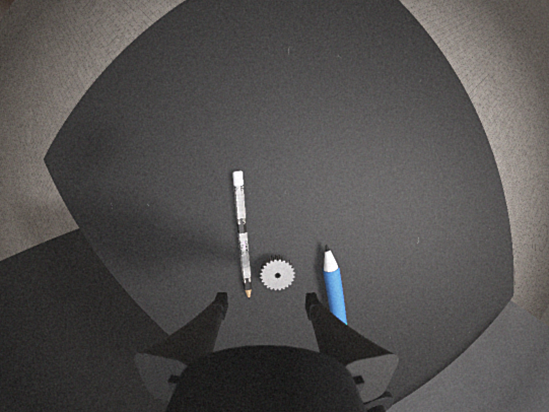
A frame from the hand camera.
the pencil located at (242, 231) depth value (cm) = 22.4
the gear located at (277, 267) z distance from camera (cm) = 22.4
farther from camera (the surface at (95, 282) vs the marker located at (334, 285)) = surface at (95, 282)
the surface at (384, 144) depth (cm) = 22.3
sensor-to-surface at (340, 254) distance (cm) = 24.1
which farther the surface at (16, 173) vs the surface at (330, 270) = surface at (16, 173)
estimated 3D distance, the gear located at (277, 267) to the marker located at (334, 285) (cm) = 6.6
